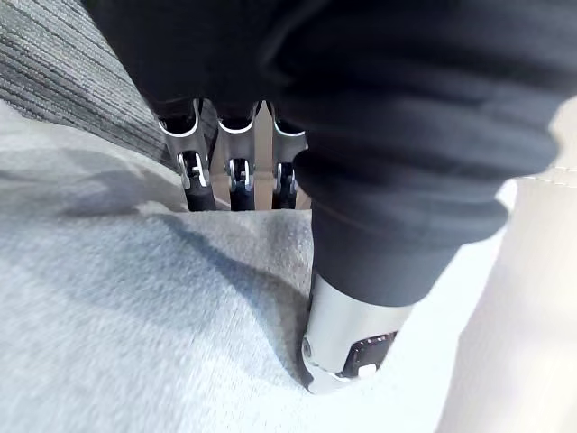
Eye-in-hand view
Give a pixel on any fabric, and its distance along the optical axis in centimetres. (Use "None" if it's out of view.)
(107, 316), 7.4 centimetres
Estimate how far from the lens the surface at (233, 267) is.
about 9.1 centimetres
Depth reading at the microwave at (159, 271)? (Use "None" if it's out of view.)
None
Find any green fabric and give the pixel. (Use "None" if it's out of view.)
None
